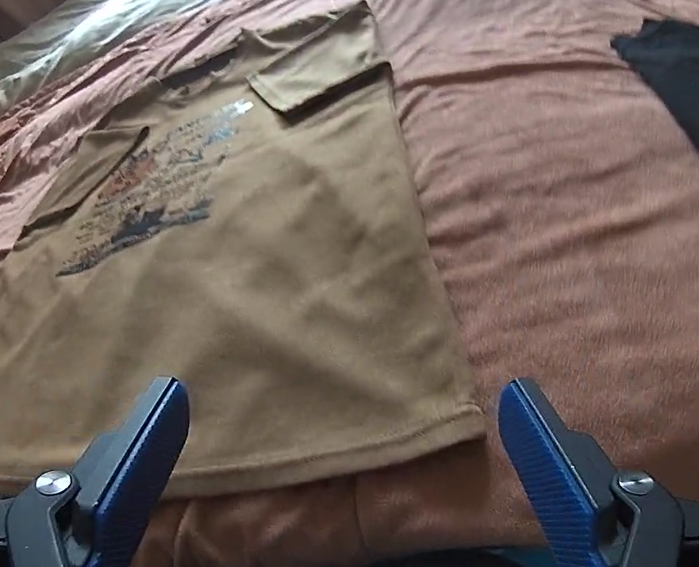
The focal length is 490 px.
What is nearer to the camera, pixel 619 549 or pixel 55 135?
pixel 619 549

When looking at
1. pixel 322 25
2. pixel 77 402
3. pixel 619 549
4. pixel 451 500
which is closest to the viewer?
pixel 619 549

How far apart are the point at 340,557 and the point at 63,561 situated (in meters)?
0.209

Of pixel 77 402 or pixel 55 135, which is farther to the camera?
pixel 55 135

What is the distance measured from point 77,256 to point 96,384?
192 millimetres

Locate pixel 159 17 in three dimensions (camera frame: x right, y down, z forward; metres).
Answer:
(-0.493, -0.685, 1.098)

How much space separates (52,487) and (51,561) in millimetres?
18

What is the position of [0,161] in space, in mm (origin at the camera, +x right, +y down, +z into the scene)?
(-747, -251, 858)

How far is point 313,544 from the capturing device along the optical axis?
0.779 feet

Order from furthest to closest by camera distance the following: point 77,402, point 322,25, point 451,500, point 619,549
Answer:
point 322,25 > point 77,402 > point 451,500 > point 619,549

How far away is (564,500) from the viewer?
3.16 inches

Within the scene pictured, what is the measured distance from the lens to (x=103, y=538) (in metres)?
0.067

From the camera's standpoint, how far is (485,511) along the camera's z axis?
22.0 cm

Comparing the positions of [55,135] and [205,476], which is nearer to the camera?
[205,476]

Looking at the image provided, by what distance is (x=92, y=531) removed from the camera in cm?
6.7

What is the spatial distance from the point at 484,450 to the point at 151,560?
0.202m

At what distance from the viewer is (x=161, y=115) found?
2.142ft

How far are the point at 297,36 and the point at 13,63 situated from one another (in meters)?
1.312

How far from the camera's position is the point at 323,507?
0.799 feet

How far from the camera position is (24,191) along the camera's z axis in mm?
746

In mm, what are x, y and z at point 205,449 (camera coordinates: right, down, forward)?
(-86, 100, 281)

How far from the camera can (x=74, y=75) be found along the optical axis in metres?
1.033
